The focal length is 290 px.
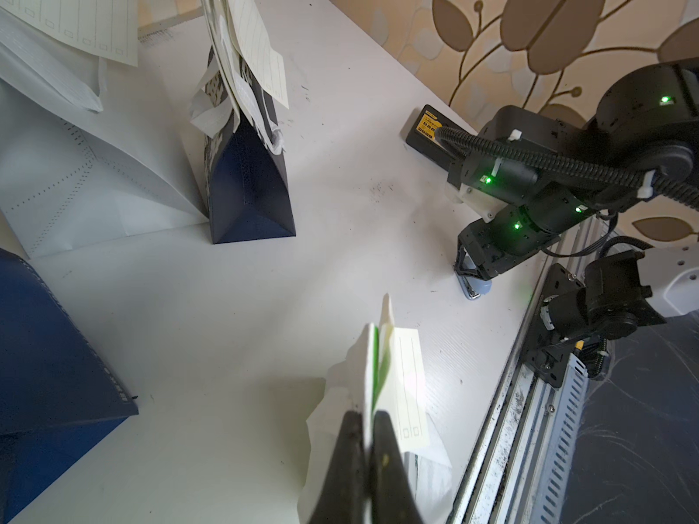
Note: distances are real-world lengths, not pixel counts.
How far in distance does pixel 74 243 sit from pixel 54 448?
17.8 centimetres

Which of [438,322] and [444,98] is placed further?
[444,98]

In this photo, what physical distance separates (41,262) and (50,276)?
1.7cm

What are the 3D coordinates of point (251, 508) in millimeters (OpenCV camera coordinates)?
(-91, 218, 282)

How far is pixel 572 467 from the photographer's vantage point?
36.9 cm

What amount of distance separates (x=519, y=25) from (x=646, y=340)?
0.57 meters

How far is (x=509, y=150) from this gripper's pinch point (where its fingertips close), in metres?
0.23

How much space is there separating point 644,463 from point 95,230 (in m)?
0.76

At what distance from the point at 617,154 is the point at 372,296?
0.910 ft

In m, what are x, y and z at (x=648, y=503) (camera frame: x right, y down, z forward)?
(0.412, 0.311, 0.376)

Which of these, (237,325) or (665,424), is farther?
(665,424)

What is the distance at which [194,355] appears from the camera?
316 mm

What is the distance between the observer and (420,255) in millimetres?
436

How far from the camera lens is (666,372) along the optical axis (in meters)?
0.47

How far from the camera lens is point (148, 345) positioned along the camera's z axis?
30.9cm

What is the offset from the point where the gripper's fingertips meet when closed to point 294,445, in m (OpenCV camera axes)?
(-0.062, 0.128, 0.214)

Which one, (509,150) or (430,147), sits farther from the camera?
(430,147)

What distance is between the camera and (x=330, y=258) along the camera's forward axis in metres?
0.40

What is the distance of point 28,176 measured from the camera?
0.24 m

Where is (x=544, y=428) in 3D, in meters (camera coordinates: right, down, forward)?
(0.265, 0.212, 0.381)

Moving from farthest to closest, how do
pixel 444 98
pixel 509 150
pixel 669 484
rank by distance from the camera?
1. pixel 444 98
2. pixel 669 484
3. pixel 509 150

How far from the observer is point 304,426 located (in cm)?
31.6

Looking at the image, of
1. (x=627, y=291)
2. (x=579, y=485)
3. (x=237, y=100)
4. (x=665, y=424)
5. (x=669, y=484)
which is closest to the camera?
(x=237, y=100)

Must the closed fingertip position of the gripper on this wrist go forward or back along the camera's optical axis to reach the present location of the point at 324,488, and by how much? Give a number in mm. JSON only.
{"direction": "back", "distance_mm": 29}

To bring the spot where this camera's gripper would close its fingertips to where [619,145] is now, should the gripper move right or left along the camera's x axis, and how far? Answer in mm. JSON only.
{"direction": "right", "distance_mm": 195}

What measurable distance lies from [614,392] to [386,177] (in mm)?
476

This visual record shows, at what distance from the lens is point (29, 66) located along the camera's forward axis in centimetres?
19.0
